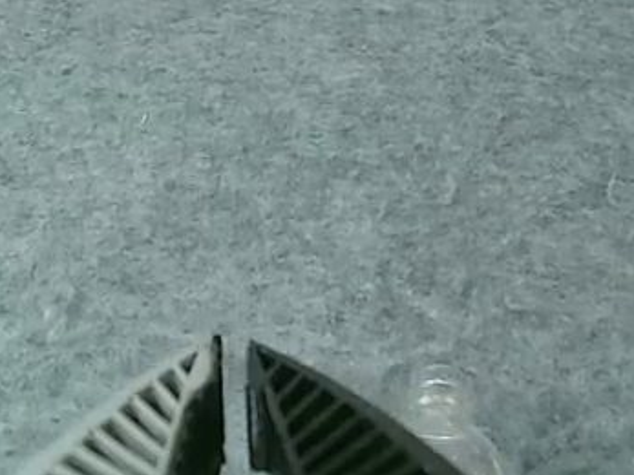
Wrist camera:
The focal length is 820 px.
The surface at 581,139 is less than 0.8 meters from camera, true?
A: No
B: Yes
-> B
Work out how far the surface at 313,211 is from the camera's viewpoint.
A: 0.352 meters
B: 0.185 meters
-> A
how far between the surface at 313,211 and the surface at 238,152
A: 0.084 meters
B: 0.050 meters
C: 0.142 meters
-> B
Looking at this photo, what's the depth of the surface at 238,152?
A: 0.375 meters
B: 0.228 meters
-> A
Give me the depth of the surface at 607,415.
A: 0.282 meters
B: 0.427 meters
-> A
